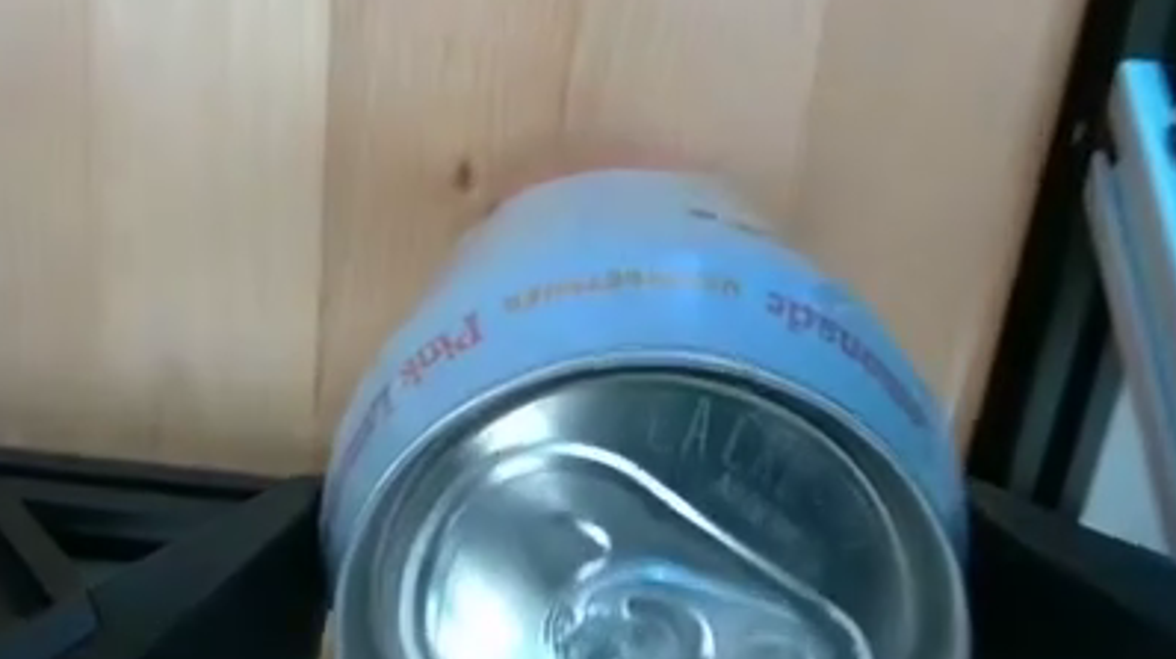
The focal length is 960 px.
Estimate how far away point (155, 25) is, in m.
0.182
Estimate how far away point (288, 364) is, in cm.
20.4
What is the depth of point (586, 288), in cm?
8.8
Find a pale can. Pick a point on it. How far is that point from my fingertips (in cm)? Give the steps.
Where the fingertips would meet: pixel (620, 514), depth ≈ 11.0 cm
Pale can: pixel (648, 557), depth ≈ 8.4 cm
Ahead = object depth - fingertip depth = 8.4 - 11.0 = -2.6 cm
Right of the fingertips ≈ 0.0 cm
Down from the fingertips ≈ -0.1 cm
Distance = sqrt(ahead^2 + right^2 + down^2) = sqrt((-2.6)^2 + 0.0^2 + (-0.1)^2) = 2.6 cm
